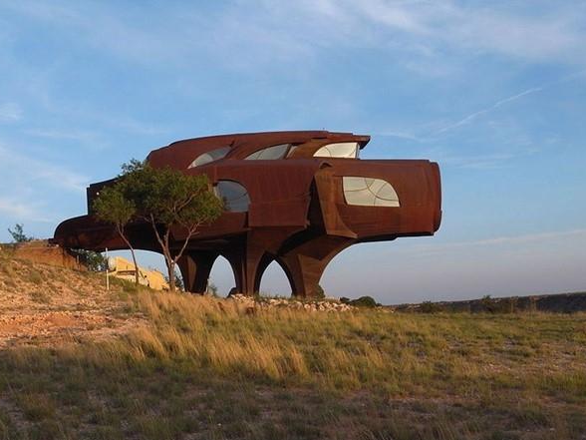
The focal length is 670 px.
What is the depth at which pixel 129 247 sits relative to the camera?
148ft

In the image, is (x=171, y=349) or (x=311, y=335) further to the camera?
(x=311, y=335)

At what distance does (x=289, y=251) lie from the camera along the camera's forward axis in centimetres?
4691

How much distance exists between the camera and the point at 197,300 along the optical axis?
23692mm

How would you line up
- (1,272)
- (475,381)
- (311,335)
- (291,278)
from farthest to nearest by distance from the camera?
(291,278), (1,272), (311,335), (475,381)

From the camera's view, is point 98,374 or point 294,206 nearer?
point 98,374

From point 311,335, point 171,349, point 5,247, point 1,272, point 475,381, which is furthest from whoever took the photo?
point 5,247

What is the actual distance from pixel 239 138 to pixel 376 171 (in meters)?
11.4

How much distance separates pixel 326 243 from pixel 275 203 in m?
5.85

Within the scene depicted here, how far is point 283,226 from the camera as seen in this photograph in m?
41.5

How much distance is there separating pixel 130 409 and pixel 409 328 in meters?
10.6

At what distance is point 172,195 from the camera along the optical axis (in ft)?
117

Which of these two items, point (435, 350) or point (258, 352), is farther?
point (435, 350)

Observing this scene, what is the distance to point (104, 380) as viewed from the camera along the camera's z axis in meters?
9.51

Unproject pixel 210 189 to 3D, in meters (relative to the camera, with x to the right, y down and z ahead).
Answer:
(-5.10, -1.92, 41.59)

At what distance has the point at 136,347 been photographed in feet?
38.7

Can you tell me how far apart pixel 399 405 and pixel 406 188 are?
116 ft

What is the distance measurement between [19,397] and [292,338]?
7017mm

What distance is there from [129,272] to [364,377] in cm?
4672

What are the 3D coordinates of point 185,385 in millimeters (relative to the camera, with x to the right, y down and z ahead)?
(-1512, 2334, 9455)

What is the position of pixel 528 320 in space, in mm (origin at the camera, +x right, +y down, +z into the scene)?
(7819, 3339, 22157)

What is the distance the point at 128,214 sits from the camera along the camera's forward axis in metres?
36.3

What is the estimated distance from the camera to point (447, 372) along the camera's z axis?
10564mm
